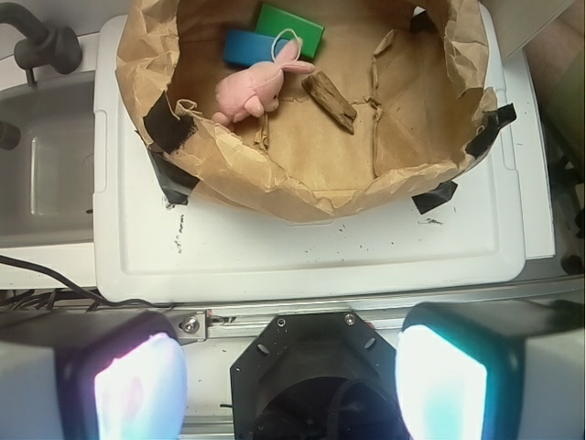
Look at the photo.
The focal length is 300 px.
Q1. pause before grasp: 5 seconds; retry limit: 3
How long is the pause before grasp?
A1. 5 seconds

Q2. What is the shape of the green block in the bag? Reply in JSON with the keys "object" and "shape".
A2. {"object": "green block", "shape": "rectangular"}

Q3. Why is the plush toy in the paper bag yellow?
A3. The plush toy is actually pink, not yellow.

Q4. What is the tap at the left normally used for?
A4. A tap is normally used to run water into a sink.

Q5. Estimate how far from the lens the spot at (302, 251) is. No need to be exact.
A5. around 28 cm

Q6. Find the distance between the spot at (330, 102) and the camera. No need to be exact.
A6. around 28 cm

